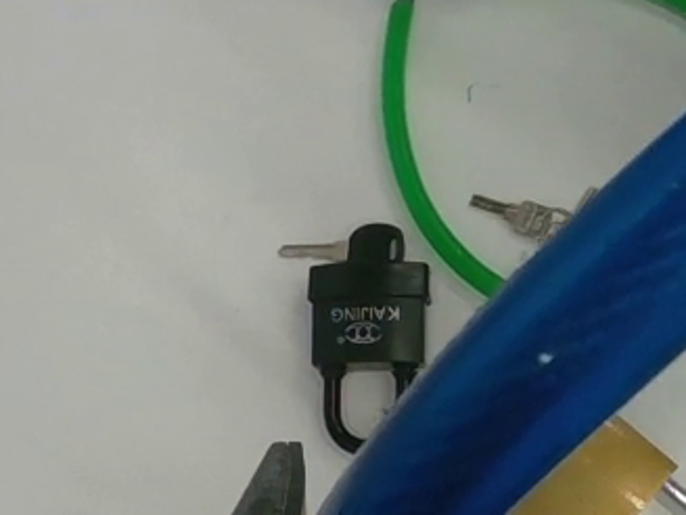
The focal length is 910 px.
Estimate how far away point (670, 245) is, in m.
0.07
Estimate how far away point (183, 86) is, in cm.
49.3
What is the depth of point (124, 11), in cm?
51.4
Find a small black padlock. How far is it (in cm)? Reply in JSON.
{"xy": [373, 287], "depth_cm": 41.5}
